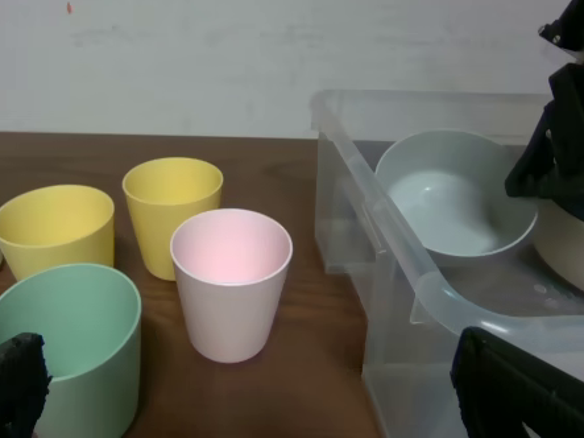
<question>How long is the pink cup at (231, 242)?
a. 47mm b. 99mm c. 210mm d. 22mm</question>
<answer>b.</answer>
